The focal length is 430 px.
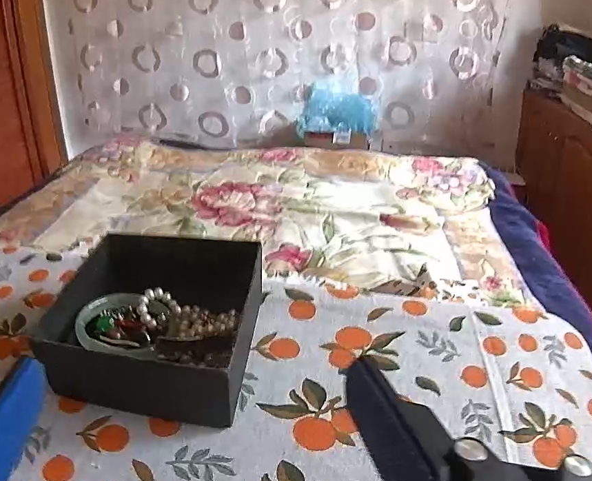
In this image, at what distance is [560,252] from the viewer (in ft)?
5.13

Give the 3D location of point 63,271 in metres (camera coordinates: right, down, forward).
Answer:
(-0.221, 0.030, 0.362)

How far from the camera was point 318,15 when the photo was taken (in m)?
1.81

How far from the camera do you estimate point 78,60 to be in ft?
6.26

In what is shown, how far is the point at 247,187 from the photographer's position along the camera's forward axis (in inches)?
48.35

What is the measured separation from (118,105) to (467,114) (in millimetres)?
1802

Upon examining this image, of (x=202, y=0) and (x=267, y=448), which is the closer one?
(x=267, y=448)

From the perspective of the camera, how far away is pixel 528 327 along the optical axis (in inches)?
12.63

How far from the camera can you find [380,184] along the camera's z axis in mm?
1266

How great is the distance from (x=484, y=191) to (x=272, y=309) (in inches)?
43.57

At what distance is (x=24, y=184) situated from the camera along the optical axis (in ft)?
3.81

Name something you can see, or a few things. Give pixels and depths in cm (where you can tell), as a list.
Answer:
- bangle [94, 329]
- box [143, 384]: 22.0 cm

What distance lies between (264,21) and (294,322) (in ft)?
6.09

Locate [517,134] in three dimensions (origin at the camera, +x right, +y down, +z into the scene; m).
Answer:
(1.183, -0.537, 1.950)

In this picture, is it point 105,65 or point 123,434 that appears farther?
point 105,65

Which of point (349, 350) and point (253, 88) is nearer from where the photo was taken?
point (349, 350)

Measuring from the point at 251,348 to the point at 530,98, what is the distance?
207.1cm

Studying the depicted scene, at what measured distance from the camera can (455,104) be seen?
1906mm
